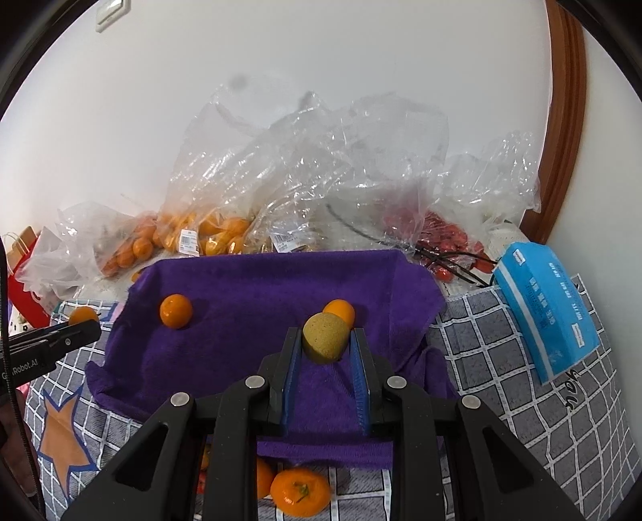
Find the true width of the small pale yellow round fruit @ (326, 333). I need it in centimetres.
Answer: About 2 centimetres.
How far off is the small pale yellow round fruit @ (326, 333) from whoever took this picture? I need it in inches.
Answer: About 5 inches.
